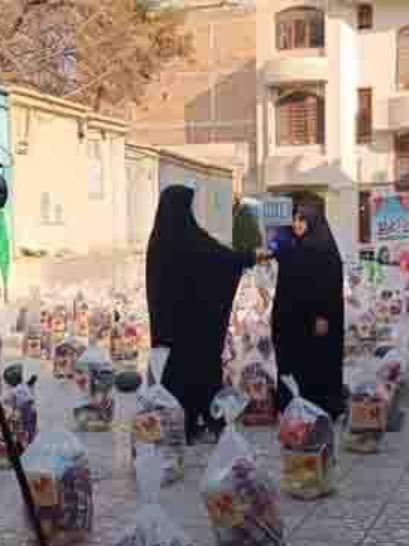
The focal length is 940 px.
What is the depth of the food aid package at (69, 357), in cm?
757.6
